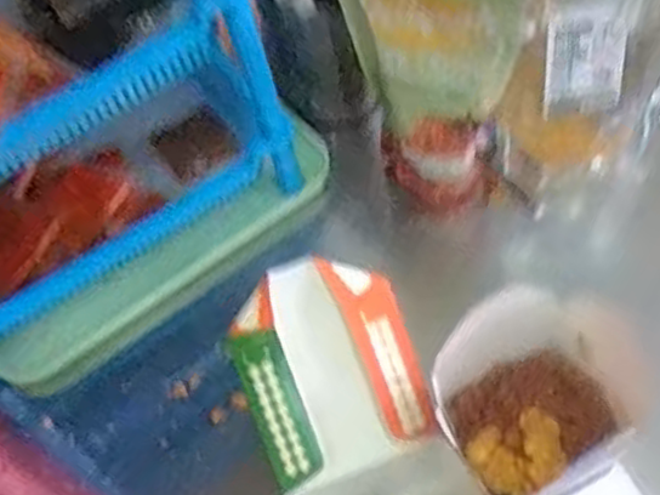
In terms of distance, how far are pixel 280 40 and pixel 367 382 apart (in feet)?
0.96

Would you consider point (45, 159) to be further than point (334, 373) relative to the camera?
Yes

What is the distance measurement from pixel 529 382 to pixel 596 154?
0.745 ft

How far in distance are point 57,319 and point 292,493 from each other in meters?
0.23

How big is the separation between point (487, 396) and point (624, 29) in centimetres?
27.5

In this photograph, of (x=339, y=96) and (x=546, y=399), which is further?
(x=339, y=96)

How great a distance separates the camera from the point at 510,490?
0.50 meters

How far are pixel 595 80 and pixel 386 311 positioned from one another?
241 mm

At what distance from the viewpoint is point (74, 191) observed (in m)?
0.68

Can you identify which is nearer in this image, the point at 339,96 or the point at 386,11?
the point at 386,11

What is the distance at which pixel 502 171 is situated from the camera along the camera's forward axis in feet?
2.29

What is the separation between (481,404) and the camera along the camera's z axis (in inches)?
22.19

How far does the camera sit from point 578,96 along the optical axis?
634 millimetres

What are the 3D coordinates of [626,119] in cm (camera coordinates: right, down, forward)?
(23.6, -10.2, 66.9)

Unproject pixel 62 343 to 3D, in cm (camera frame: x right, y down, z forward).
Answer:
(-19.3, 7.2, 65.3)

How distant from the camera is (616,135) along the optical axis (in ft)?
2.23

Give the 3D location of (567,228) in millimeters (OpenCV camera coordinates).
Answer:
(218, -18, 775)

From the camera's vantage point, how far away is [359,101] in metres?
0.75

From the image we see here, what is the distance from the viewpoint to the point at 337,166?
779 millimetres

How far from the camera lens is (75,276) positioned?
652 millimetres

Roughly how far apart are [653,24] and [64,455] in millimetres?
531
